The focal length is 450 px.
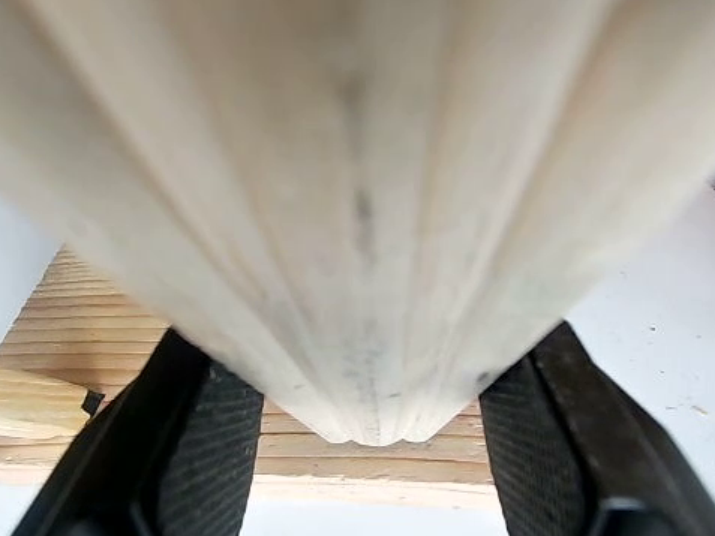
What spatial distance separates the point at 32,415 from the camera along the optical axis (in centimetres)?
16.0

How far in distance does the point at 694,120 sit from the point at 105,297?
0.229 m

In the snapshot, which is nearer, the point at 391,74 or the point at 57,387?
the point at 391,74

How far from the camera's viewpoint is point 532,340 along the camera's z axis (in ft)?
0.211

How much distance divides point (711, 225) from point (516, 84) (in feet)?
0.800

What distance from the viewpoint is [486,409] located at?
8.5 cm

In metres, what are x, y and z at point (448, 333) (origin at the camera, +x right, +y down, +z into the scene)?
(0.012, 0.009, 0.060)

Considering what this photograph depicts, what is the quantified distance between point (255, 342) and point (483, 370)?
35 millimetres

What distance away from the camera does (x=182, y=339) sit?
6.8 cm

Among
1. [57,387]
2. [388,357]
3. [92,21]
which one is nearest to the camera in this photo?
[92,21]

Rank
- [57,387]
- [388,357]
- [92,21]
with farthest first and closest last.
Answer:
1. [57,387]
2. [388,357]
3. [92,21]

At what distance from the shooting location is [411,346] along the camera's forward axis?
0.202 feet

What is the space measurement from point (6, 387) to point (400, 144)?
178 mm

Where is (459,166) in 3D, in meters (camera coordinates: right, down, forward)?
(0.009, -0.009, 0.040)

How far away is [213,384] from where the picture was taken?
6.4cm

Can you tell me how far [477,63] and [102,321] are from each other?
0.700ft

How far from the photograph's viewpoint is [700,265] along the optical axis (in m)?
0.208

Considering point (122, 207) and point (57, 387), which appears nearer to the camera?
point (122, 207)

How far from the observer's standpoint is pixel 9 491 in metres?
0.193

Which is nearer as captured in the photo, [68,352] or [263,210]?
[263,210]

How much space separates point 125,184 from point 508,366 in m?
0.057

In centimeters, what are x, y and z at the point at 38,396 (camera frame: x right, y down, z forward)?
(-11.4, 4.6, 16.3)

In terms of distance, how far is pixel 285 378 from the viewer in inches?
2.77
